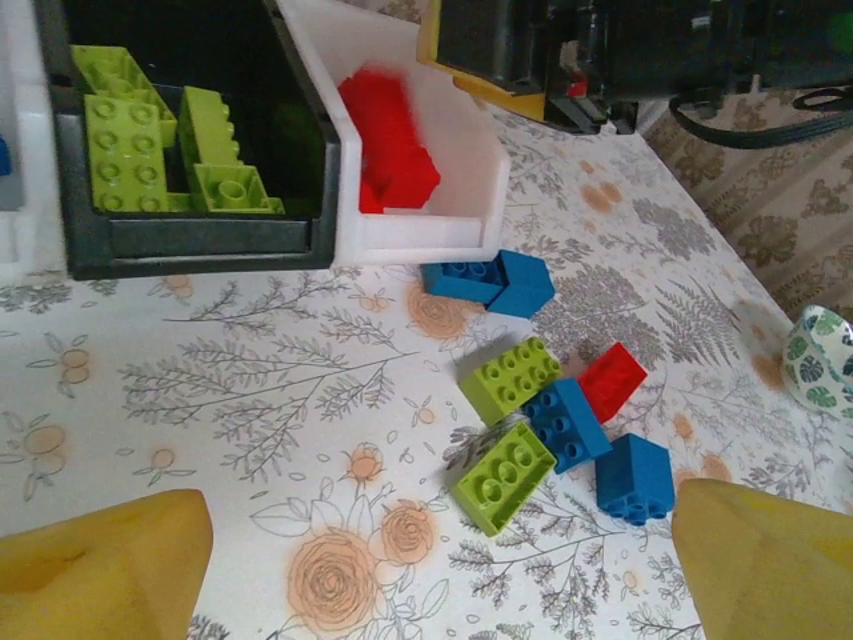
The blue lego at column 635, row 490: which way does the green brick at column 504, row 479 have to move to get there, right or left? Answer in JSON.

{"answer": "right"}

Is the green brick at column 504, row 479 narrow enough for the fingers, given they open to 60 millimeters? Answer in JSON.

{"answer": true}

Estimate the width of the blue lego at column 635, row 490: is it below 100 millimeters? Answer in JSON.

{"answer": true}

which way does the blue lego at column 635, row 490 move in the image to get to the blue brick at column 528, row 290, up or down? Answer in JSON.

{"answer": "up"}

